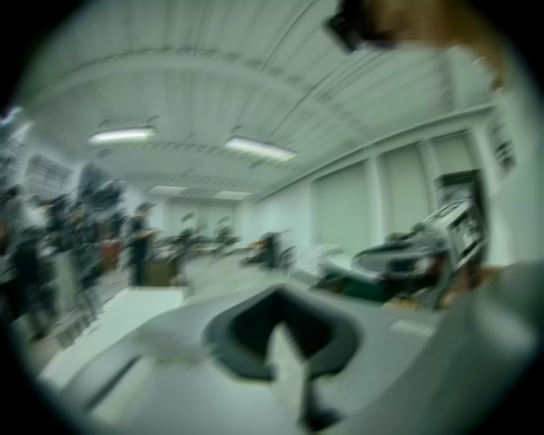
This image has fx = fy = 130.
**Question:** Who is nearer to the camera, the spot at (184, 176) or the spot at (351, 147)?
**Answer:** the spot at (351, 147)

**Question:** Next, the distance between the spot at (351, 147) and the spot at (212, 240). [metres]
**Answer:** 5.85 metres

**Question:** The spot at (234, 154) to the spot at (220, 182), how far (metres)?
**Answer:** 1.88 metres

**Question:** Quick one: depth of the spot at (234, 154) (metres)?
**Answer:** 2.56 metres

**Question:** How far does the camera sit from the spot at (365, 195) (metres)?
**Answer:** 2.12 metres

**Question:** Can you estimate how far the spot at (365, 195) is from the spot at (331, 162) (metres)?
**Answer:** 1.11 metres

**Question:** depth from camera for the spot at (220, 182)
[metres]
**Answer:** 4.15 metres

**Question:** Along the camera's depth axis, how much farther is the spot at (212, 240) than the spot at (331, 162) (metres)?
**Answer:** 2.68 metres

